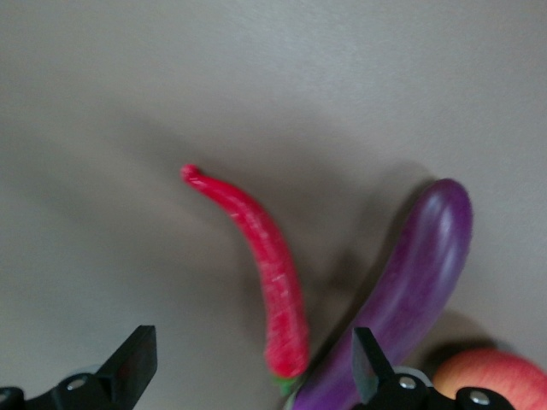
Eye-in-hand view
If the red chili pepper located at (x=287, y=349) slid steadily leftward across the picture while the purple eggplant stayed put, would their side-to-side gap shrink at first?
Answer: no
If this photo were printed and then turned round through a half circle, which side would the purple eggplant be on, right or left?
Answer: left
